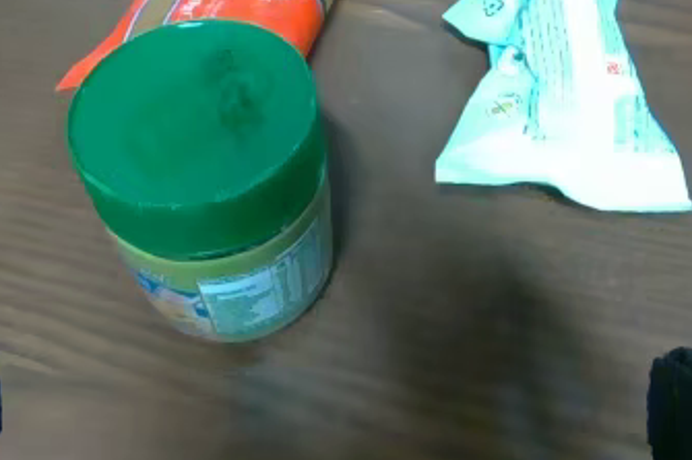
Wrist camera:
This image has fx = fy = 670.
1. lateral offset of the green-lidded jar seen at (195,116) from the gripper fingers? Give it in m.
The left-right offset of the green-lidded jar with respect to the end effector is 0.031 m to the left.
